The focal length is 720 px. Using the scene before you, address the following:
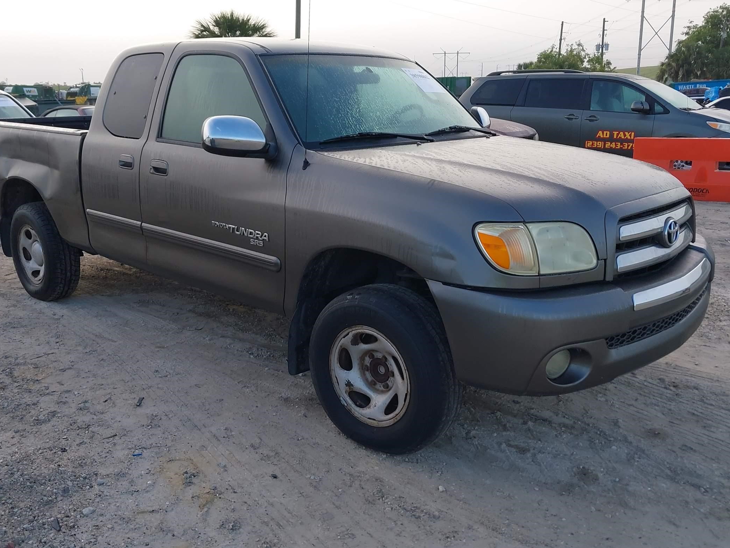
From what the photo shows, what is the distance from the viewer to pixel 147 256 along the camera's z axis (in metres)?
4.53

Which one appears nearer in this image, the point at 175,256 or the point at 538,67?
the point at 175,256

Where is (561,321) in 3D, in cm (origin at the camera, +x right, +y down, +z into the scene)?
(76, 18, 283)

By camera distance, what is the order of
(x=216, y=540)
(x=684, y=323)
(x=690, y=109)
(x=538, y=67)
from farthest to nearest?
(x=538, y=67) → (x=690, y=109) → (x=684, y=323) → (x=216, y=540)

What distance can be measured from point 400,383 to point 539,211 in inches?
37.6

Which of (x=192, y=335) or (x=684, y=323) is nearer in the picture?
(x=684, y=323)

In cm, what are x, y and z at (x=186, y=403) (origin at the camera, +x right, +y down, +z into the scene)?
(-98, 71, 396)

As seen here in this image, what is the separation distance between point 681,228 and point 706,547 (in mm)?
1532

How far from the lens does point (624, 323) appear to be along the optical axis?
299 centimetres

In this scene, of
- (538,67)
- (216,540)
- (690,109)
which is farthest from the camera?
(538,67)

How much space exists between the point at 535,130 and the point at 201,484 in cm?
761

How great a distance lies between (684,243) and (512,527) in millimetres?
1678

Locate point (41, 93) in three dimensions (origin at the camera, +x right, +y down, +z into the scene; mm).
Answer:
(-19036, -10650, 41754)

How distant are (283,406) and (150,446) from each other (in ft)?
2.47

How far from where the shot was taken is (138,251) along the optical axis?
4580 millimetres

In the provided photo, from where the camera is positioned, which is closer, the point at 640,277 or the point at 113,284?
the point at 640,277

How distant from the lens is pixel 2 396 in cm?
403

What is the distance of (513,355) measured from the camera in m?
2.87

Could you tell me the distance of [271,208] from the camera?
11.9 feet

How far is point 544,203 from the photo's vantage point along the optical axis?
117 inches

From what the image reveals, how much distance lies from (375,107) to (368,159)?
0.72 m

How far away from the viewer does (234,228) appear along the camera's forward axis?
3.82 meters

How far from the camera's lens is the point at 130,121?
15.0 feet
